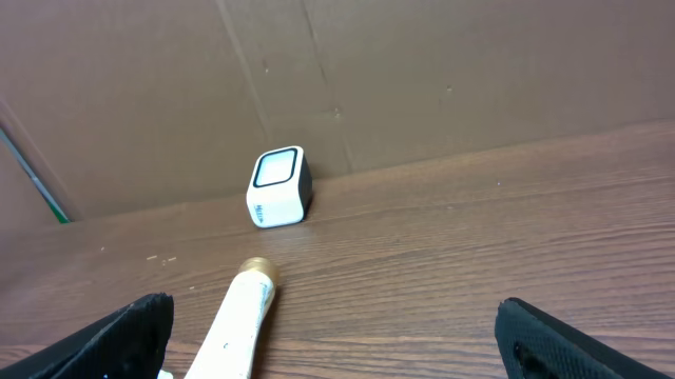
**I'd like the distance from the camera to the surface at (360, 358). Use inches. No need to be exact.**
I'd say 12 in.

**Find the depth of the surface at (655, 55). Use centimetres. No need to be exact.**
48 cm or so.

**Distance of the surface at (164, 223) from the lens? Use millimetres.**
I'd estimate 709 mm.

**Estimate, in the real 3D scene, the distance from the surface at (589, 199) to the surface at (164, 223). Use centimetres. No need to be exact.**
Approximately 73 cm.

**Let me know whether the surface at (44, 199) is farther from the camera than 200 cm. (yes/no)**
No.

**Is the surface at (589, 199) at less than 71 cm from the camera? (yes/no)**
Yes.

